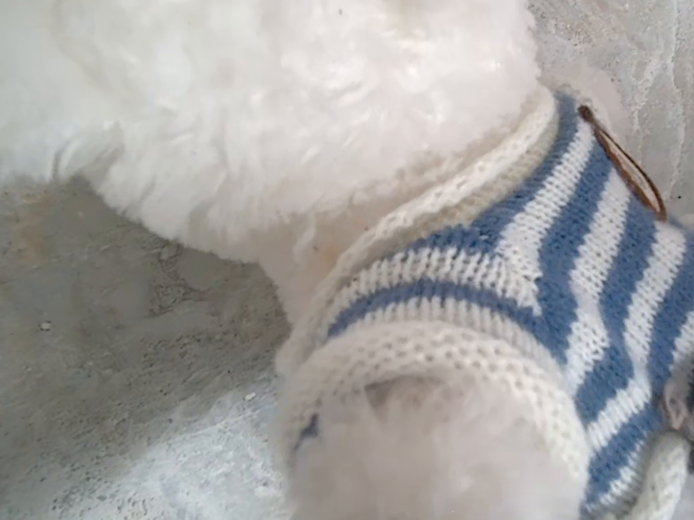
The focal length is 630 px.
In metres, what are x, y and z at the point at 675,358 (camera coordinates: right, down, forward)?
(0.074, 0.021, 0.134)

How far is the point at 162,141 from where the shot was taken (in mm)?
118

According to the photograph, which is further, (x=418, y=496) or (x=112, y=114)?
(x=112, y=114)

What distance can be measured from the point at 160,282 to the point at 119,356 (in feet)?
0.066

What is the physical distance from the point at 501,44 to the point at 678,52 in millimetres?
230

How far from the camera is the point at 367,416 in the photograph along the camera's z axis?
9.2cm

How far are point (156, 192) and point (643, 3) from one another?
0.891 feet

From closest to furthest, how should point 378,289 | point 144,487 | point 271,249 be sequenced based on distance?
1. point 378,289
2. point 271,249
3. point 144,487

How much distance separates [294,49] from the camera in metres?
0.115

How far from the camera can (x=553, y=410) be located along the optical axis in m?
0.094

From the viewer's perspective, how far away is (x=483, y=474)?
87mm

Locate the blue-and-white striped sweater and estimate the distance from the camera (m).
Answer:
[563, 293], 0.115 m

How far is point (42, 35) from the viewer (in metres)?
0.109

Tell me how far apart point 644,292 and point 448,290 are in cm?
5.6

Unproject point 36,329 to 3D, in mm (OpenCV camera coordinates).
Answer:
(-73, 15, 173)

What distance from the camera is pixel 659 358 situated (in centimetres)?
13.1

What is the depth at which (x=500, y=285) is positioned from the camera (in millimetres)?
109

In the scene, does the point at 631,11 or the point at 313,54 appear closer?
the point at 313,54
